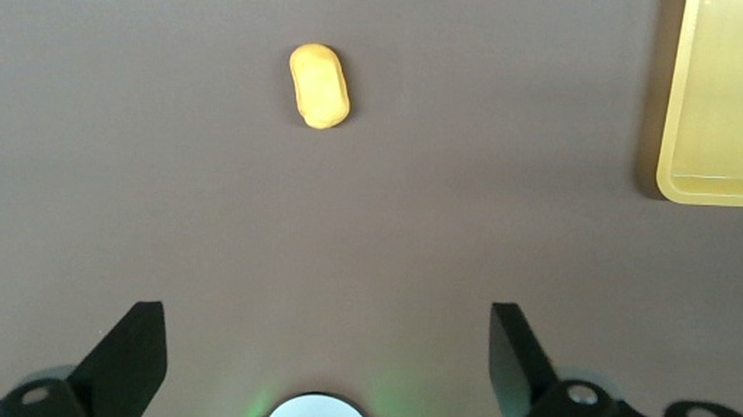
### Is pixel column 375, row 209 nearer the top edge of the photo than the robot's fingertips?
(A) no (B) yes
B

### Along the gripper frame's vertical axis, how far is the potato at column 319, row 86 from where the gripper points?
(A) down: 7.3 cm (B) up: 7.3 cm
B

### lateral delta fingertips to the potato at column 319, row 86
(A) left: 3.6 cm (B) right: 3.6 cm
A

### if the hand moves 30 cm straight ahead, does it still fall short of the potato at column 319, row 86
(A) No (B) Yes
B

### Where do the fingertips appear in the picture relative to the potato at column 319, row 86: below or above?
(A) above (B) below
B

